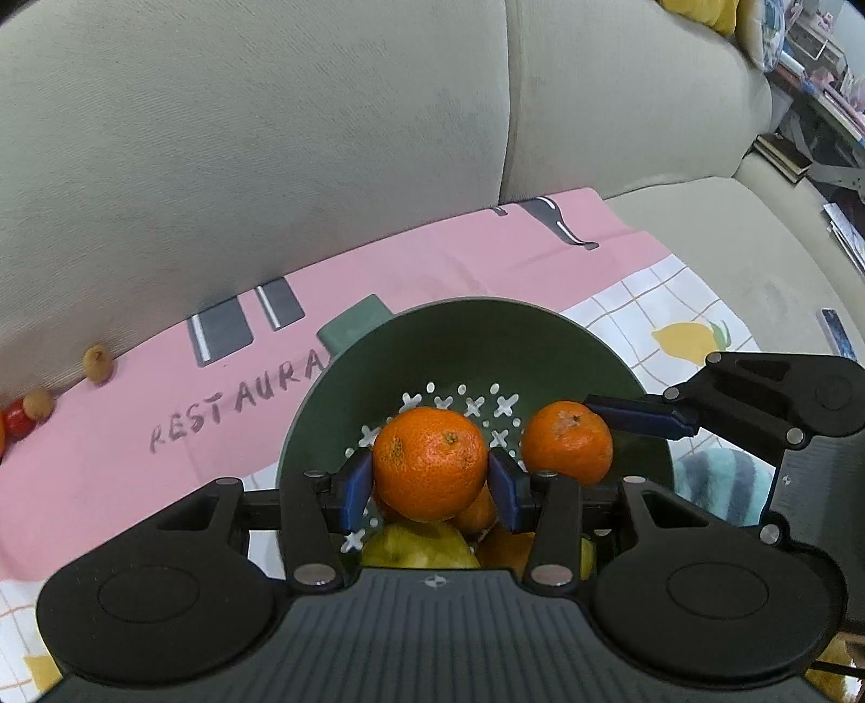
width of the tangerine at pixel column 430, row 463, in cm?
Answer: 3.9 cm
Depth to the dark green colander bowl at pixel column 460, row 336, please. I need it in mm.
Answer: 210 mm
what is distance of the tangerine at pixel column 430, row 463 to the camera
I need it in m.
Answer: 0.130 m
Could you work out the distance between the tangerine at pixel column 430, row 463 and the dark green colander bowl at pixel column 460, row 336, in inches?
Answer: 3.7 in
